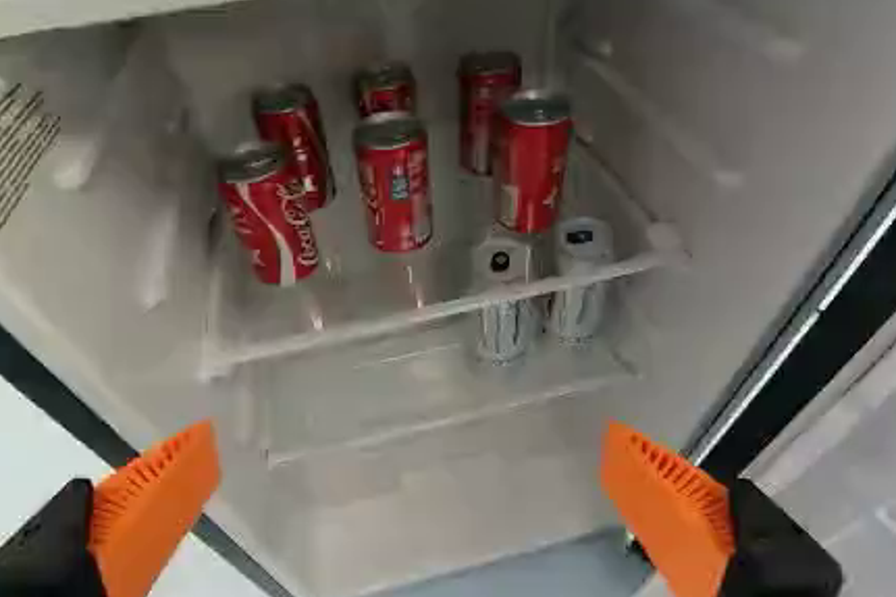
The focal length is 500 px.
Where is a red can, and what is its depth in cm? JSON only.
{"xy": [260, 190], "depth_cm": 34.8}
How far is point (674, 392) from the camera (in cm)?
46.5
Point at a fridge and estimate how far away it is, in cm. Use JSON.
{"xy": [11, 17], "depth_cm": 17.9}
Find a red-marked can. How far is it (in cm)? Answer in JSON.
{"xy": [290, 121], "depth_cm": 41.4}
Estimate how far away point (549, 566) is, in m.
0.626
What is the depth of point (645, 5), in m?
0.380
